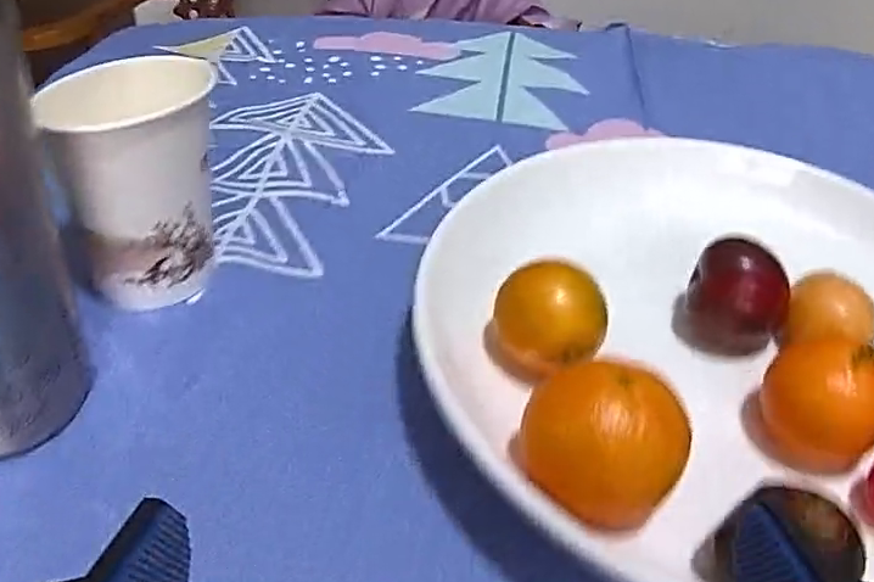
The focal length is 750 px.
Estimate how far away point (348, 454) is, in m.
0.233
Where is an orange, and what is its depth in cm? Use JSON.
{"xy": [603, 432], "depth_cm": 18.6}
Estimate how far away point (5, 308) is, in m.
0.194
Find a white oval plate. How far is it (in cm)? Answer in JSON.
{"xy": [616, 207], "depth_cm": 32.6}
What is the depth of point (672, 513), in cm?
21.4
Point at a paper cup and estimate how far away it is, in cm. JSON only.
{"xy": [122, 130], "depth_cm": 22.6}
